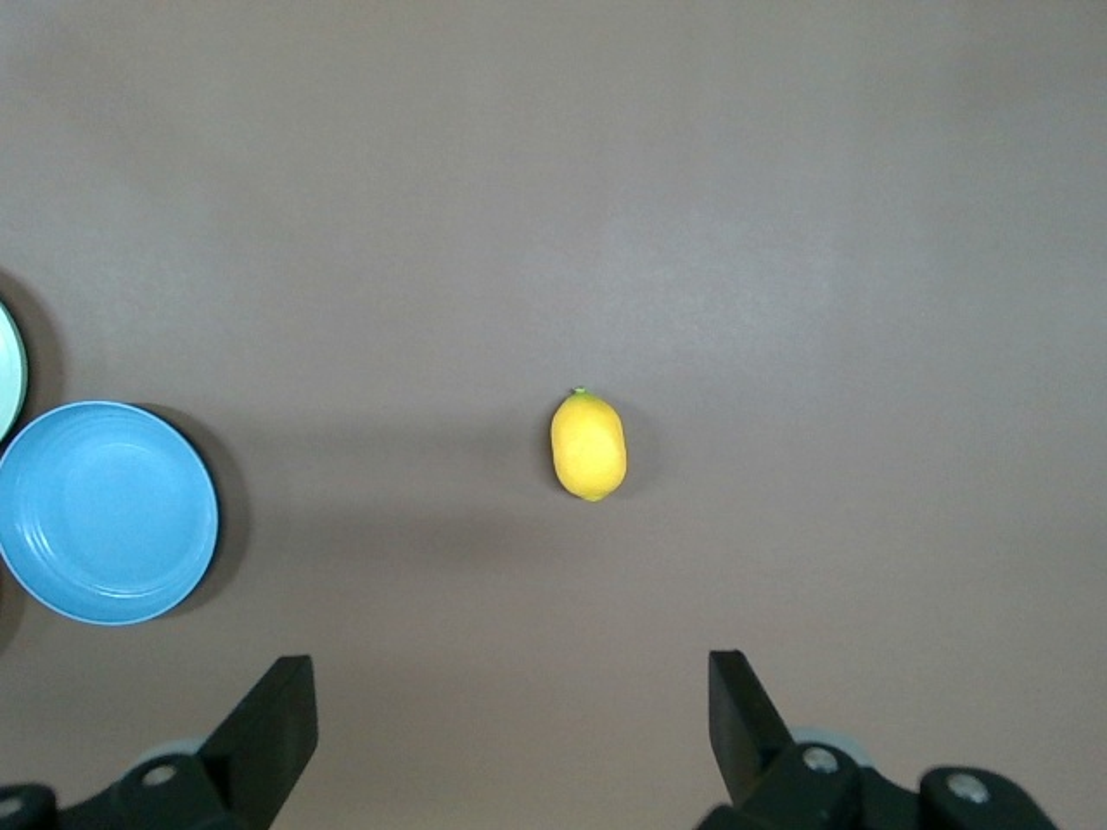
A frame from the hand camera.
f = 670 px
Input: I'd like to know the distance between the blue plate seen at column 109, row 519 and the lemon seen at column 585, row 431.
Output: Looks like 43.4 cm.
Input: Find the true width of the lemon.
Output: Around 5.9 cm across.
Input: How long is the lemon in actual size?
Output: About 9.4 cm.
